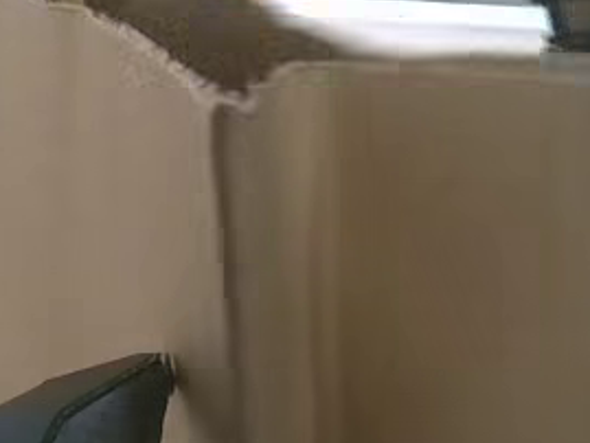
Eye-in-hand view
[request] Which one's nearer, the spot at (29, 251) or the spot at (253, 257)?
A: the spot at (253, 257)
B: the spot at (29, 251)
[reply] A
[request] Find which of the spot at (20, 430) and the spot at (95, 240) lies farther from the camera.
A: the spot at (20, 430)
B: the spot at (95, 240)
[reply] B
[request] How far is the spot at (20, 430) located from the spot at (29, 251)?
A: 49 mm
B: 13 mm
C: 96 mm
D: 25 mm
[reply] A
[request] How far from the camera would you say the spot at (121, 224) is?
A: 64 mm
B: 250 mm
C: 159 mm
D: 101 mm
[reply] D
